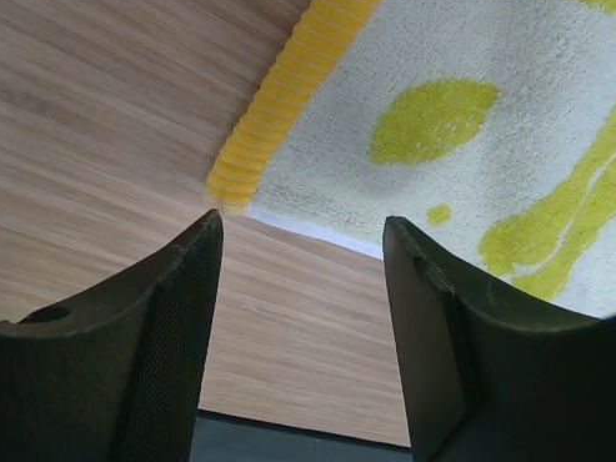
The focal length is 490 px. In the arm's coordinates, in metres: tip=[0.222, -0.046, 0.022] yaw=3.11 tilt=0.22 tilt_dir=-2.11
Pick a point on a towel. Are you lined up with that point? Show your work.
Towel: pixel (495, 75)
Spot straight below the gripper: (301, 191)
Error right in the picture ≈ 0.056 m
Error up in the picture ≈ 0.041 m
Picture right, in the arm's axes = (cos(yaw), sin(yaw)) = (cos(3.11), sin(3.11)) = (-1.000, 0.032)
Picture up, in the arm's axes = (-sin(yaw), cos(yaw)) = (-0.032, -1.000)
Move = error right · picture right + error up · picture up = 0.056 · (-1.000, 0.032) + 0.041 · (-0.032, -1.000) = (-0.057, -0.039) m
Target = tip + move = (0.222, -0.046) + (-0.057, -0.039) = (0.165, -0.085) m
Length of the move = √((-0.057)² + (-0.039)²) = 0.069 m
Lined up (within 0.02 m)? 0.069 ≥ 0.02, so no
